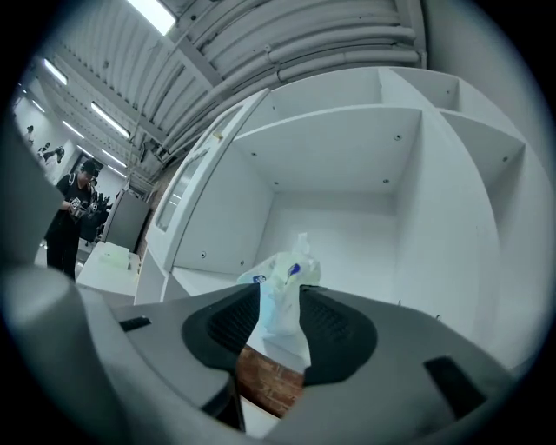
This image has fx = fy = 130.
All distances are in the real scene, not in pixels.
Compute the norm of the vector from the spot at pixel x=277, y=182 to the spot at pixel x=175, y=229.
About 12.3 in.

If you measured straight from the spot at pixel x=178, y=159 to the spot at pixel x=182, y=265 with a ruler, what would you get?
117.3 in

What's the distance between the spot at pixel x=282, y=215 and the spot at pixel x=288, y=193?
Just about 3.2 in.

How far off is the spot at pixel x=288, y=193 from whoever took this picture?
Maybe 17.3 in.

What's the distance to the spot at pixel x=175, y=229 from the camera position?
Roughly 8.0 in from the viewpoint.

